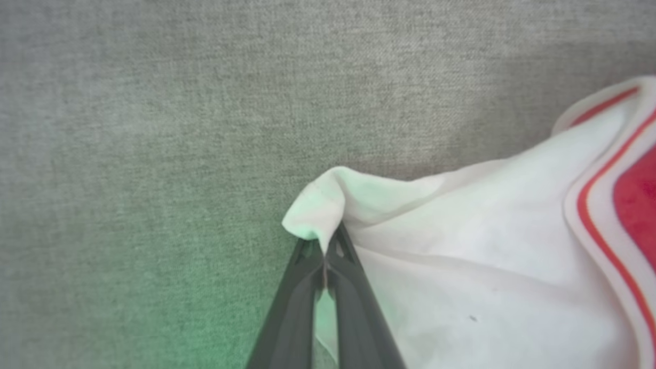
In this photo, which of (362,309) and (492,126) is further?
(492,126)

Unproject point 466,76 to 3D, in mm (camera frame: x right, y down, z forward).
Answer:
(53, -42, 99)

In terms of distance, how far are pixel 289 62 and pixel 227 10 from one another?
0.031m

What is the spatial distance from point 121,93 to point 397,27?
0.109m

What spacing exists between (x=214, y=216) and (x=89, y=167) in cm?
5.2

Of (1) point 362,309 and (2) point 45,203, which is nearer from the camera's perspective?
(1) point 362,309

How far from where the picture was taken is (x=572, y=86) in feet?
0.330

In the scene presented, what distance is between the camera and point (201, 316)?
102 millimetres

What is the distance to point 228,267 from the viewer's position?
0.332 ft

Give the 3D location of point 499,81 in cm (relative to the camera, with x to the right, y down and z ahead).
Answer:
(6.7, -4.0, 10.0)

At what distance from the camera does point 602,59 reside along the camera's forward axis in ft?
0.331

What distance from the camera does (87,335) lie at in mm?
99

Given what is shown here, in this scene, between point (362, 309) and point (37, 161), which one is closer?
point (362, 309)

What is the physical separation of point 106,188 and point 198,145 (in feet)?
0.129

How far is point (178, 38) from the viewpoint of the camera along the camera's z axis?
9.7 centimetres

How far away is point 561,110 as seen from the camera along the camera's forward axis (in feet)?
0.330

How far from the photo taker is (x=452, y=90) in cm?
9.9

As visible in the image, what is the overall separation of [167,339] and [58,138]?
3.49 inches

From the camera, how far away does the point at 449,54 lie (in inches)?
3.90

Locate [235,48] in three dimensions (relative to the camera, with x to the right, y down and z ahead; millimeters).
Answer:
(-35, -52, 98)
